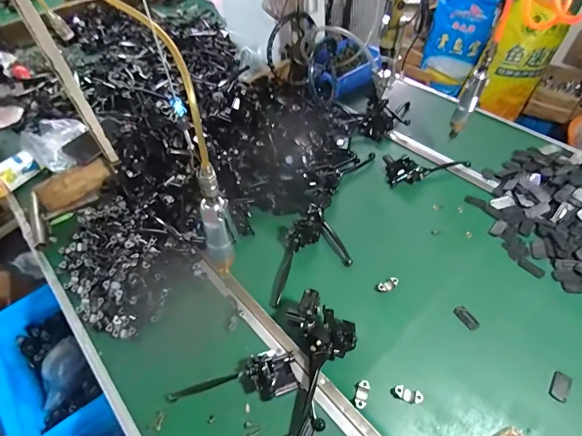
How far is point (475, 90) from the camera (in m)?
0.77
